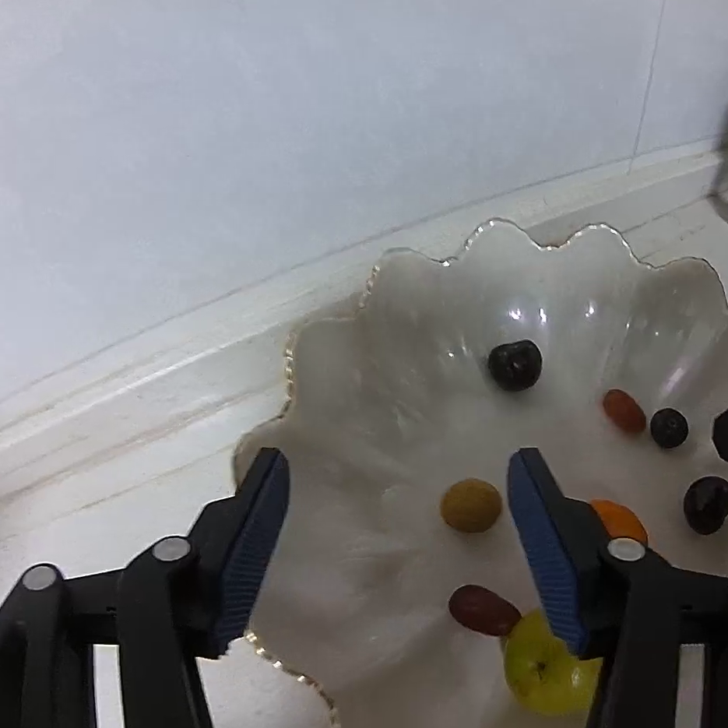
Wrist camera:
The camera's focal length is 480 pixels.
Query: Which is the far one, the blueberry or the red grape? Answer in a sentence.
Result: Of the blueberry and the red grape, the one with the larger depth is the blueberry.
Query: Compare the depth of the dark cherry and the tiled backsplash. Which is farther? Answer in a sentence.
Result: Between the dark cherry and the tiled backsplash, the more distant from the lens is the dark cherry.
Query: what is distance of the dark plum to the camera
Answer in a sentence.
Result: From the viewpoint of this photo, the dark plum is 18.4 centimeters away.
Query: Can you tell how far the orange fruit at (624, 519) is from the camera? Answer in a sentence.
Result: From the viewpoint of this photo, the orange fruit at (624, 519) is 17.3 centimeters away.
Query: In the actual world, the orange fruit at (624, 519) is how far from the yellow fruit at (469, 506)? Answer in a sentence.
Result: The direct distance between the orange fruit at (624, 519) and the yellow fruit at (469, 506) works out to 6.9 centimeters.
